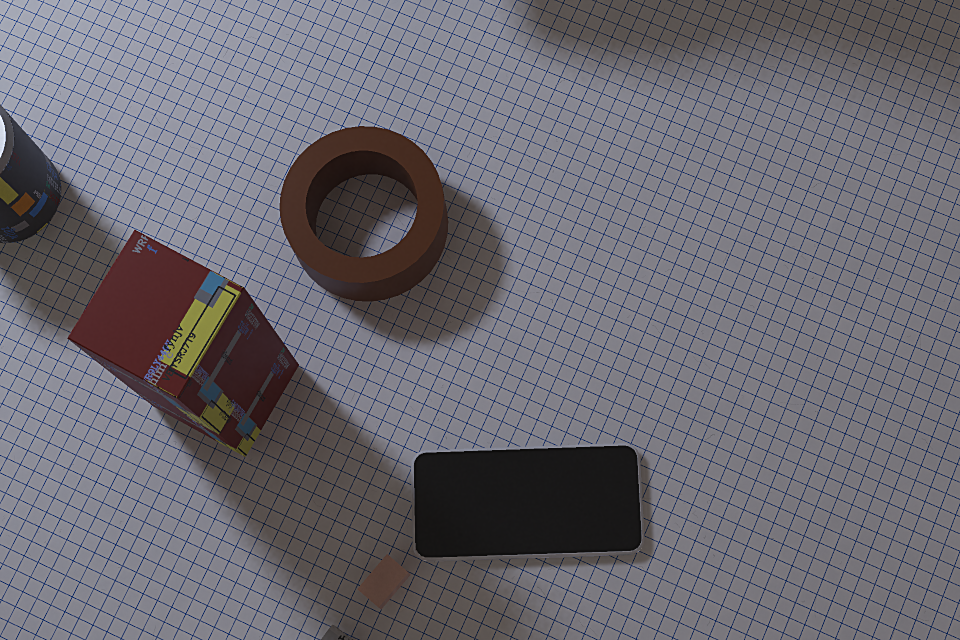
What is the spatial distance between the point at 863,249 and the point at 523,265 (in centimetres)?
23.5

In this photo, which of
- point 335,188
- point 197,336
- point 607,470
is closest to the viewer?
point 197,336

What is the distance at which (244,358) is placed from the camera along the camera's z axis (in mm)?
948

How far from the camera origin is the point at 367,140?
106.3cm

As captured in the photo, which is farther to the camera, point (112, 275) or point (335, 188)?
point (335, 188)

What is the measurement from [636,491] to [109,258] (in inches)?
15.88

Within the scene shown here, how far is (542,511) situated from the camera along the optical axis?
3.395 ft

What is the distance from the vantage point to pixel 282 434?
106.4 cm

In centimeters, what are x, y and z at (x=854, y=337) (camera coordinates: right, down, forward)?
(25.5, 1.2, 106.3)

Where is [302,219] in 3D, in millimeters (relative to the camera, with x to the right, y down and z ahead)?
(-120, -68, 1051)

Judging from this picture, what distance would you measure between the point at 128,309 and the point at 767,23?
0.516m

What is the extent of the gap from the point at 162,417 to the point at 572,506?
28.7 cm

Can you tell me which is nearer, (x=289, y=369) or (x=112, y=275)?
(x=112, y=275)

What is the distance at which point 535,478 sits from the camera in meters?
1.041

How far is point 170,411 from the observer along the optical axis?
1019mm

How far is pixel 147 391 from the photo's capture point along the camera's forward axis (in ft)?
3.111

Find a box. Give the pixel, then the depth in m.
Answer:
(186, 342), 0.875 m

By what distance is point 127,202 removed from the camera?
1.111 m
